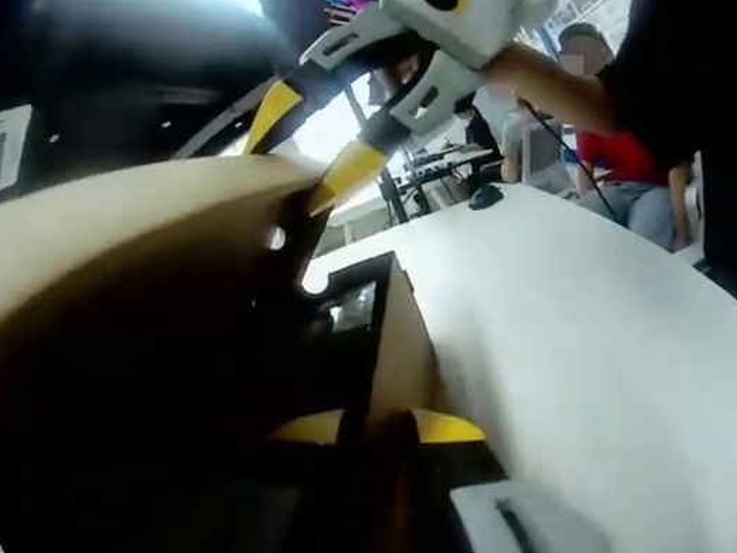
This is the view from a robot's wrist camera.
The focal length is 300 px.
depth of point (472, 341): 0.240 m
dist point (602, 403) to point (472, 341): 0.128 m
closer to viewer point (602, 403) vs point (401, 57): point (602, 403)
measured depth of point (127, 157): 2.681 m
